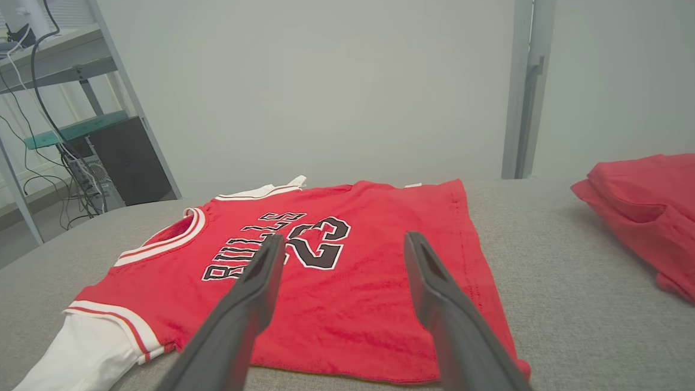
Query: Looking at this photo, what's the depth of pixel (183, 204) (centimeters)?
Result: Close to 54.9 centimetres.
Query: Looking at this photo, what's the depth of pixel (291, 188) (centimeters)?
Result: Close to 49.9 centimetres.
Query: Looking at this photo, what's the depth of pixel (226, 165) (centimeters)?
Result: Close to 85.7 centimetres.
